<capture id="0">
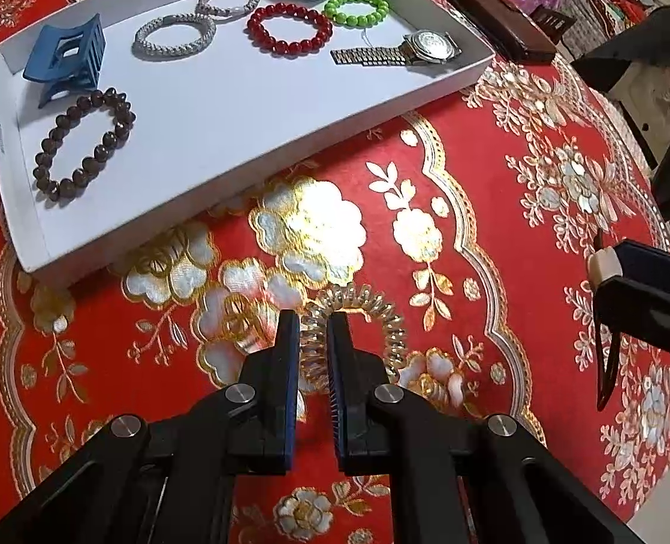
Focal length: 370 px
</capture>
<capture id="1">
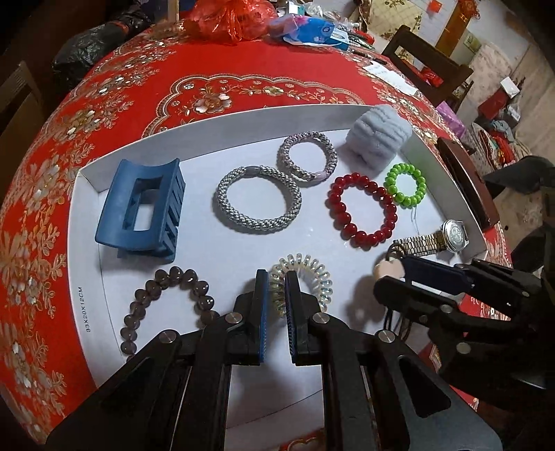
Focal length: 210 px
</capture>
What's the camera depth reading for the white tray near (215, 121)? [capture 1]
The camera is 14.8 cm from the white tray near (215, 121).

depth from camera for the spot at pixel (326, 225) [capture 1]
Roughly 15.6 cm from the viewpoint.

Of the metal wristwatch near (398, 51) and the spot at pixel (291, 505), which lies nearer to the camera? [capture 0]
The spot at pixel (291, 505) is the nearer one.

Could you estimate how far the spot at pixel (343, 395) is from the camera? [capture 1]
Approximately 4.3 cm.

